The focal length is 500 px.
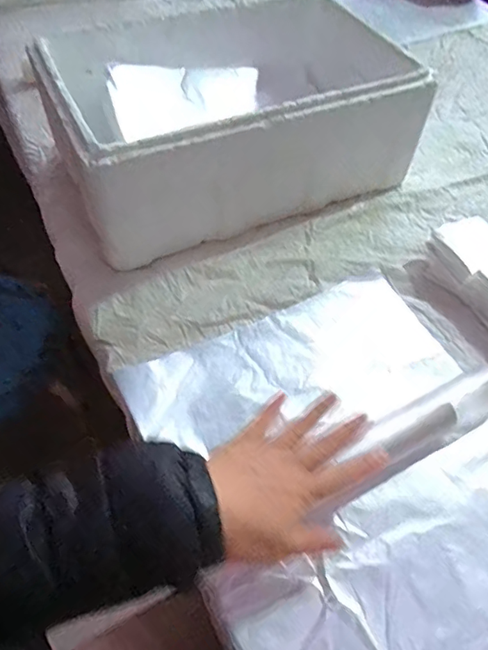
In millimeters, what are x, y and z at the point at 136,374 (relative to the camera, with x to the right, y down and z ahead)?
(-103, 47, 476)

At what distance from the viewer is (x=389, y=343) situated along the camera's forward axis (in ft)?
1.653

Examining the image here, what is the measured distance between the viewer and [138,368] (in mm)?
479

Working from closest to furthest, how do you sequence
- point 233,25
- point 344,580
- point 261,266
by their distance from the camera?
point 344,580, point 261,266, point 233,25

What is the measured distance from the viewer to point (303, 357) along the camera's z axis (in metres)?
0.493

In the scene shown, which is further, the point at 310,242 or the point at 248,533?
the point at 310,242

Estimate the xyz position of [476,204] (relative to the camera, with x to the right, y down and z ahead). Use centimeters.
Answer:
(29.2, -15.2, 62.7)

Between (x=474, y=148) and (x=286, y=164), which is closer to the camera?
(x=286, y=164)

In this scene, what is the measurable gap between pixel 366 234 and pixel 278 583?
1.265 feet

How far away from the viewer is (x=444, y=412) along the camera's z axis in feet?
1.426

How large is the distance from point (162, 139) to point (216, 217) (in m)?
0.119

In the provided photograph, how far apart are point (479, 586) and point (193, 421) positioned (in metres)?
0.266

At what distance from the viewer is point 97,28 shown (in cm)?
58.5

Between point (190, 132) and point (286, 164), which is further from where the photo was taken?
point (286, 164)

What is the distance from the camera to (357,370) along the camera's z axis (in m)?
0.486

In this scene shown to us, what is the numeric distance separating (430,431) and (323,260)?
0.715 ft

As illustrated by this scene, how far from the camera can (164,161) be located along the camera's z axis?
45.7 cm

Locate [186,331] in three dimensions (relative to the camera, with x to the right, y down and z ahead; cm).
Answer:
(-5.8, 0.6, 50.2)

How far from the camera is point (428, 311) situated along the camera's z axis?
532 mm

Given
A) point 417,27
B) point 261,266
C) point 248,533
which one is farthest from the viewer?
point 417,27

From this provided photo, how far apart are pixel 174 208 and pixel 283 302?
148 mm

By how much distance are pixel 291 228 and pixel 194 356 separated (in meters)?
0.201

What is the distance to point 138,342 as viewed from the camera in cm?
49.4
